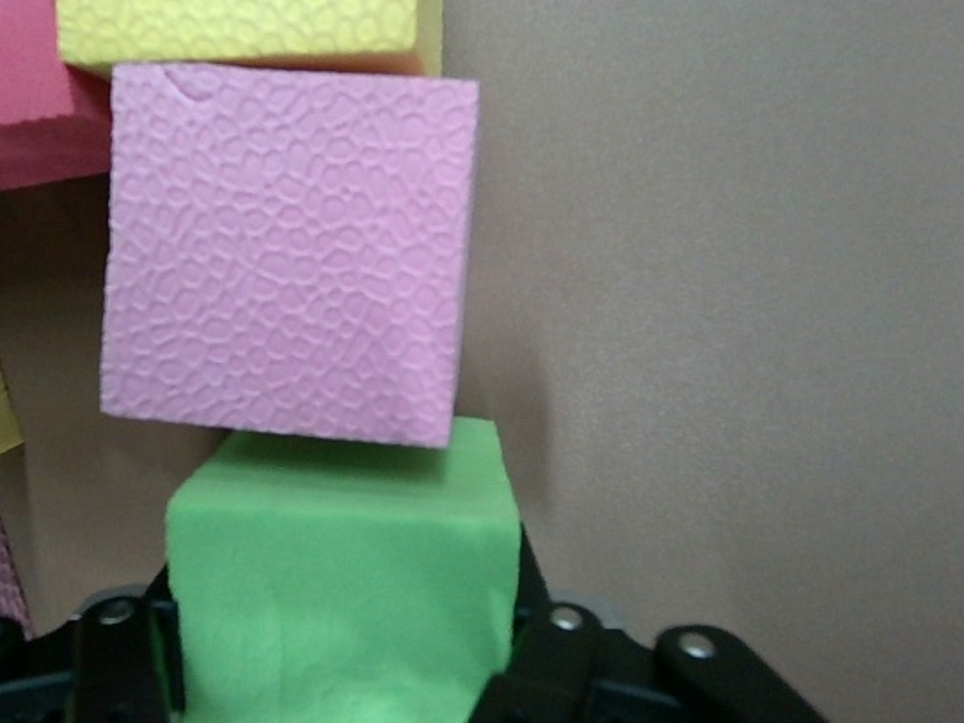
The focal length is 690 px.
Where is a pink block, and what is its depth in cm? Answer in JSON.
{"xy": [288, 253], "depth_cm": 11.4}
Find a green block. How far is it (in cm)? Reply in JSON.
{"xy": [345, 581], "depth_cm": 11.4}
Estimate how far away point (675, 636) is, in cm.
10.9
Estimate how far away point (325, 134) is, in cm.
11.1
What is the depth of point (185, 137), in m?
0.113
